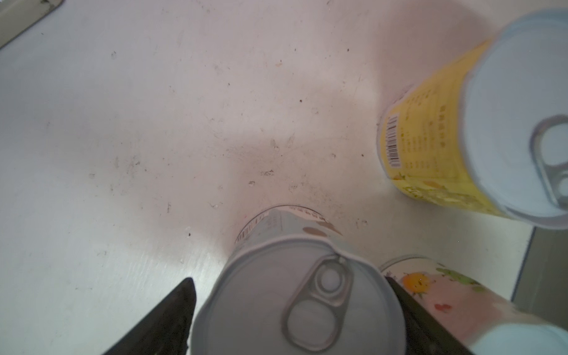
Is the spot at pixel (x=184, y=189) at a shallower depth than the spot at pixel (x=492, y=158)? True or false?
false
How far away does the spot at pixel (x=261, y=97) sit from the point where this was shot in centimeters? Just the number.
13.0
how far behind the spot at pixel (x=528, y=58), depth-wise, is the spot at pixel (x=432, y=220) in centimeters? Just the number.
6.4
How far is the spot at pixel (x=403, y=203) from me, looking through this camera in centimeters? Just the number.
13.7
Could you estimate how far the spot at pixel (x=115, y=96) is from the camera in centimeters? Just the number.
12.5
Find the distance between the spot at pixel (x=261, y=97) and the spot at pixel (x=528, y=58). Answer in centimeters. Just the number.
11.7
